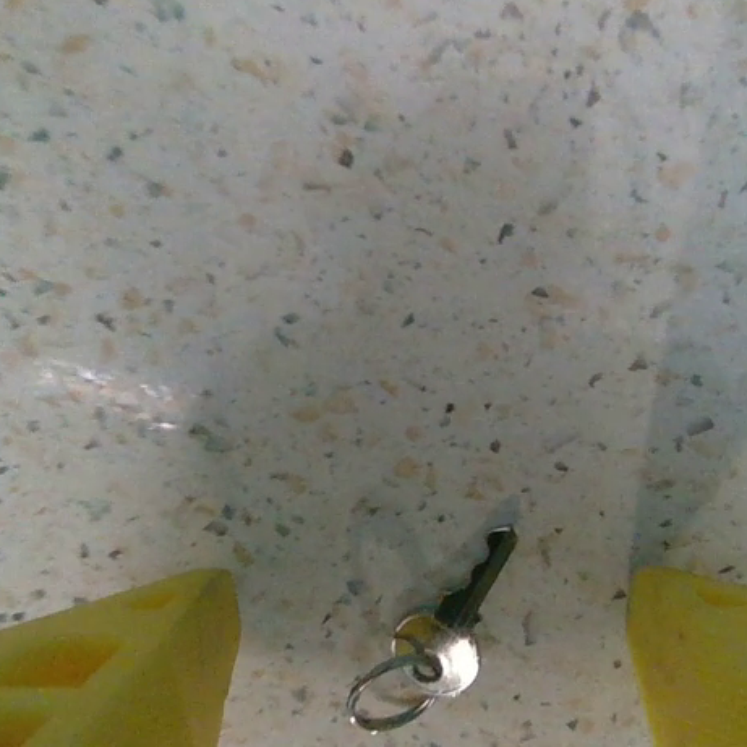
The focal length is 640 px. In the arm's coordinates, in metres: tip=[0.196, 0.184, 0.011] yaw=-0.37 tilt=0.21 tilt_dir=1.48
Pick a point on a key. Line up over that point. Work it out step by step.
Key: pixel (465, 614)
Where the gripper would land: (432, 585)
Offset right in the picture ≈ 0.006 m
Offset up in the picture ≈ -0.003 m
Picture right, in the arm's axes = (cos(yaw), sin(yaw)) = (cos(-0.37), sin(-0.37)) = (0.932, -0.362)
Picture up, in the arm's axes = (-sin(yaw), cos(yaw)) = (0.362, 0.932)
Move = offset right × picture right + offset up × picture up = 0.006 × (0.932, -0.362) + (-0.003) × (0.362, 0.932) = (0.005, -0.005) m
New position = tip + move = (0.196, 0.184) + (0.005, -0.005) = (0.201, 0.179) m
Length of the move = √(0.005² + (-0.005)²) = 0.007 m
Already lined up (within 0.02 m)? 0.007 < 0.02, so yes
